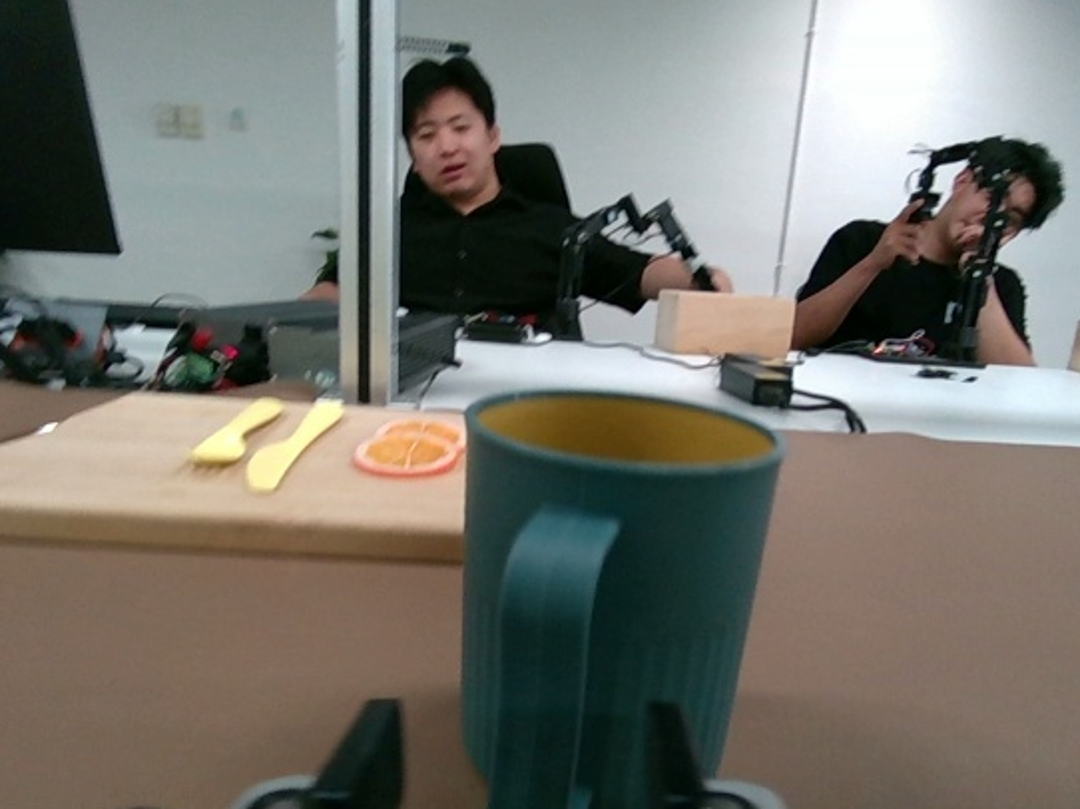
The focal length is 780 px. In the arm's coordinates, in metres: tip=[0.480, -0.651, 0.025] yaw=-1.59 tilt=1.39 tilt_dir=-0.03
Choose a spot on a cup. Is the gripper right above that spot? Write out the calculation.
Cup: pixel (618, 509)
Spot straight below the gripper: (521, 768)
Offset right in the image ≈ 0.017 m
Offset up in the image ≈ 0.011 m
Image right, in the arm's axes = (cos(yaw), sin(yaw)) = (cos(-1.59), sin(-1.59)) = (-0.019, -1.000)
Image up, in the arm's axes = (-sin(yaw), cos(yaw)) = (1.000, -0.019)
Move = offset right × image right + offset up × image up = 0.017 × (-0.019, -1.000) + 0.011 × (1.000, -0.019) = (0.011, -0.017) m
Target = tip + move = (0.480, -0.651) + (0.011, -0.017) = (0.491, -0.668) m
Distance to move = √(0.011² + (-0.017)²) = 0.02025 m
Lined up (within 0.02 m)? 0.02025 ≥ 0.02, so no
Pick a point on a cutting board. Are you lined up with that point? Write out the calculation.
Cutting board: pixel (110, 479)
Spot straight below the gripper: (521, 768)
Offset right in the image ≈ -0.212 m
Offset up in the image ≈ 0.215 m
Image right, in the arm's axes = (cos(yaw), sin(yaw)) = (cos(-1.59), sin(-1.59)) = (-0.019, -1.000)
Image up, in the arm's axes = (-sin(yaw), cos(yaw)) = (1.000, -0.019)
Move = offset right × image right + offset up × image up = -0.212 × (-0.019, -1.000) + 0.215 × (1.000, -0.019) = (0.219, 0.208) m
Target = tip + move = (0.480, -0.651) + (0.219, 0.208) = (0.699, -0.443) m
Distance to move = √(0.219² + 0.208²) = 0.302 m
Lined up (within 0.02 m)? 0.302 ≥ 0.02, so no
